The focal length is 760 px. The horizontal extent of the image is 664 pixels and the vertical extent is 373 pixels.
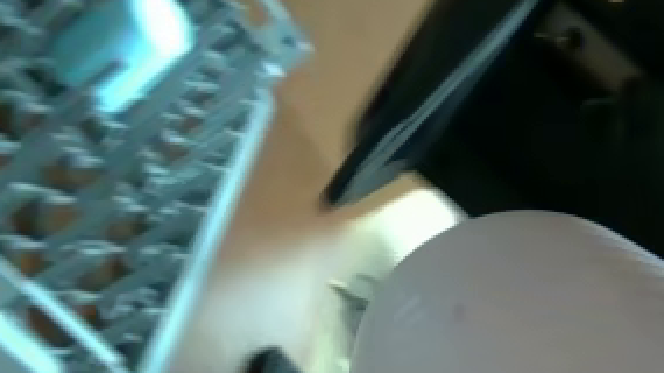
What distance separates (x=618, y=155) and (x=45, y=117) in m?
0.47

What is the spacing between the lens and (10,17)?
1.889 ft

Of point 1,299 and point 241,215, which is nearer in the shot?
point 1,299

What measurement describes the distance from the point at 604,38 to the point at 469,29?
0.144 feet

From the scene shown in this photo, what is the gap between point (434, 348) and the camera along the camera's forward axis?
0.09 m

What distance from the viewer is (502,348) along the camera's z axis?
7.9 cm

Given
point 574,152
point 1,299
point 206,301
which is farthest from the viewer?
point 206,301

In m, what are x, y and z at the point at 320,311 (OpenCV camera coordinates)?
(-0.013, 0.135, 0.808)

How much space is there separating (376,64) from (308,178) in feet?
0.51

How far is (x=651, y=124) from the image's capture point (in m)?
0.20

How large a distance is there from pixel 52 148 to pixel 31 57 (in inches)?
3.02

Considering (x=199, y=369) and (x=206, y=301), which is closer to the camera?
(x=199, y=369)

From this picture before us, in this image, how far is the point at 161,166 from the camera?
61.0 cm

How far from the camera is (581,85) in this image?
8.10 inches

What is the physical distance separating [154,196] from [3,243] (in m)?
0.13

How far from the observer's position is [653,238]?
7.87 inches

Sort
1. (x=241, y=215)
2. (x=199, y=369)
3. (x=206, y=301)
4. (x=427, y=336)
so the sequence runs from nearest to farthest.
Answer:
1. (x=427, y=336)
2. (x=199, y=369)
3. (x=206, y=301)
4. (x=241, y=215)

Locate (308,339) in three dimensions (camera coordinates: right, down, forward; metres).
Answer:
(-0.024, 0.157, 0.766)

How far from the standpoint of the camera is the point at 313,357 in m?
0.76

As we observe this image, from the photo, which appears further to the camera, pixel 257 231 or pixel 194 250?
pixel 257 231

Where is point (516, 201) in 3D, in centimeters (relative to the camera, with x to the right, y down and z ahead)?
(5.1, 0.5, 21.3)

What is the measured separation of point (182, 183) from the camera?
0.61m

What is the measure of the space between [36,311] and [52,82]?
0.810ft
